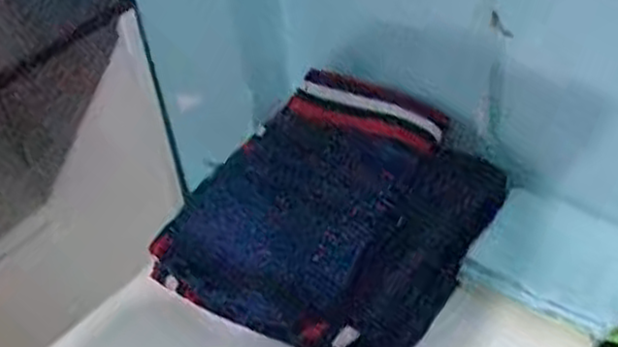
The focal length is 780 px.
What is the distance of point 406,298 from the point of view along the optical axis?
74.2cm

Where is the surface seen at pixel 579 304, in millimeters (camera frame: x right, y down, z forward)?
(244, 119, 692)

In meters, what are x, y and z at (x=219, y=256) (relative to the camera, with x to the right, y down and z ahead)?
(-0.092, 0.086, 0.806)

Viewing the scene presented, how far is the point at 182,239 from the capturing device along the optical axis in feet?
2.617

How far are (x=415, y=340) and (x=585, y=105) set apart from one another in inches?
10.93

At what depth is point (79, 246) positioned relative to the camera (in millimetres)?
1477

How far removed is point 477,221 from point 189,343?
314mm

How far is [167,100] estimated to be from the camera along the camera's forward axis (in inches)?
37.59

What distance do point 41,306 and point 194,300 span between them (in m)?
0.676

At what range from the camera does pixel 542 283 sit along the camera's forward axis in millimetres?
706

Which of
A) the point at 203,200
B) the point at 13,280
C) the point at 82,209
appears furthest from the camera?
the point at 82,209

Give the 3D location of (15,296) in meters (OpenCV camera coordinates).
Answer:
(-0.484, 0.202, 1.299)

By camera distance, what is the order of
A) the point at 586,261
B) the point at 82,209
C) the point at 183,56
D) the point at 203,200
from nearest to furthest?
the point at 586,261
the point at 203,200
the point at 183,56
the point at 82,209

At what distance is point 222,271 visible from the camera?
0.809m

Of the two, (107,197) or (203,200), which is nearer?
(203,200)

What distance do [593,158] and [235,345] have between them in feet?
1.325

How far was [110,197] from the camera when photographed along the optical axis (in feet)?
4.865

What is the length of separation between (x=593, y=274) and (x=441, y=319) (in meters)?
0.146

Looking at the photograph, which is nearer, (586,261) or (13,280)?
(586,261)

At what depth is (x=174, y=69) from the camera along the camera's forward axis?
36.04 inches

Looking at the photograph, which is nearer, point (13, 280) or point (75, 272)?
point (13, 280)

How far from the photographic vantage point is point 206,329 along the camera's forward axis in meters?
0.790

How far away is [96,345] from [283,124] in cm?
29.3
